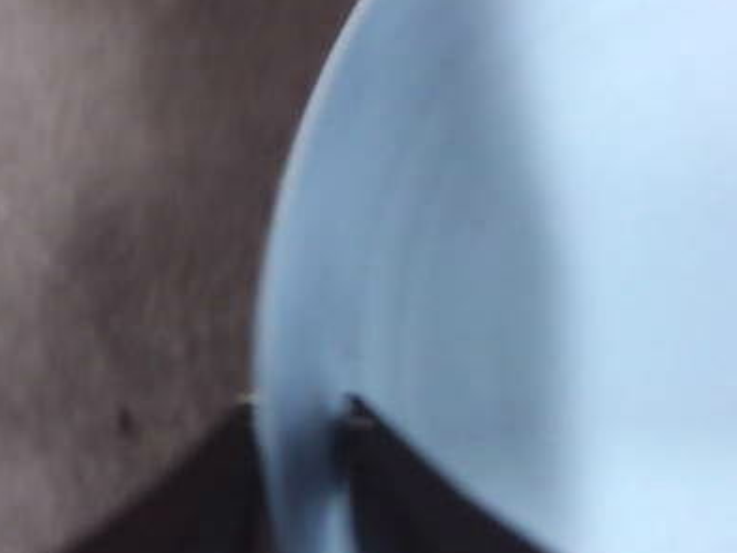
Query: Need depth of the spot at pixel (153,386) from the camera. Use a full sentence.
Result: In this image, the depth of the spot at pixel (153,386) is roughly 15.1 centimetres.
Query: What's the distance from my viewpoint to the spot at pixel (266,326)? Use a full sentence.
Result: Along the camera's viewing axis, the spot at pixel (266,326) is 13.3 centimetres out.
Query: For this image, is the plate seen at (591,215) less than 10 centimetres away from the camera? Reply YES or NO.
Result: NO.
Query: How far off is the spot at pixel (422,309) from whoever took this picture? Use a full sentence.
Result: From the look of it, the spot at pixel (422,309) is 14.8 centimetres from the camera.
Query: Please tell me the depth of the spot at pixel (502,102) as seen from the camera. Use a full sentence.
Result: In this image, the depth of the spot at pixel (502,102) is roughly 15.0 centimetres.
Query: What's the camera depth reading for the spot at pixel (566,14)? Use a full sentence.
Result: The z-distance from the camera to the spot at pixel (566,14) is 15.1 centimetres.
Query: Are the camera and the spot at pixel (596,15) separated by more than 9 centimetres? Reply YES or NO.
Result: YES.
